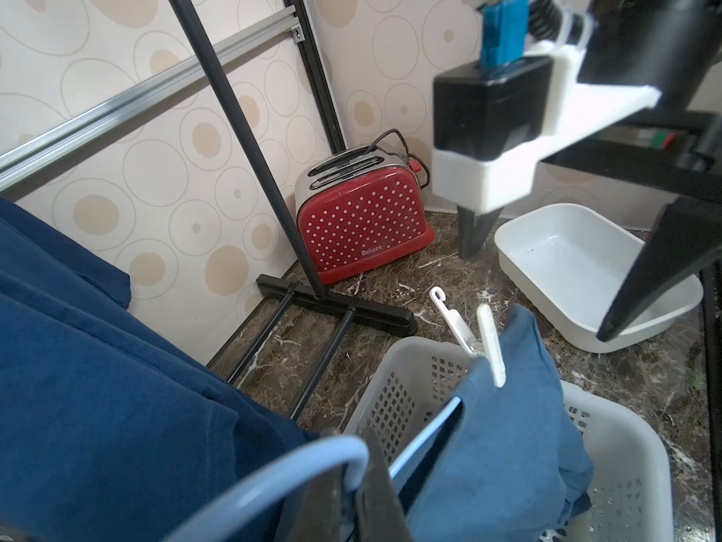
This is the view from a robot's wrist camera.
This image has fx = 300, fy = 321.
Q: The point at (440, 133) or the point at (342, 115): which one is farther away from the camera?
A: the point at (342, 115)
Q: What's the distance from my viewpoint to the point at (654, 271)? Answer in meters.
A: roughly 0.14 m
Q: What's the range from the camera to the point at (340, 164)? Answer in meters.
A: roughly 0.62 m
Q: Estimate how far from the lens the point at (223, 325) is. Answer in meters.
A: roughly 0.67 m
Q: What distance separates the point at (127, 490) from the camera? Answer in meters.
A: roughly 0.12 m
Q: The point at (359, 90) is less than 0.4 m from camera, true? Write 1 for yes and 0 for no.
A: 0
